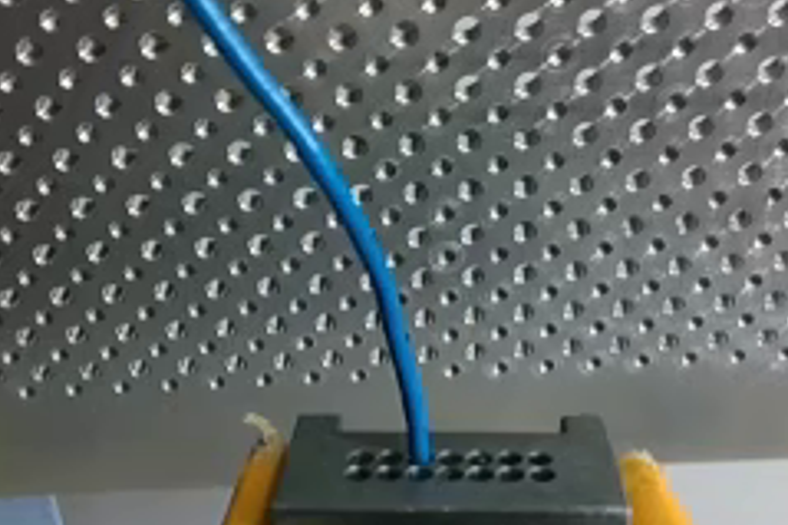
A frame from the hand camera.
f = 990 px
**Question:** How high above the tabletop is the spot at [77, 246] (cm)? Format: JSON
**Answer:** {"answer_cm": 0.0}

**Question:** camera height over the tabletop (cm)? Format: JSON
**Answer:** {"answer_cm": 30.3}

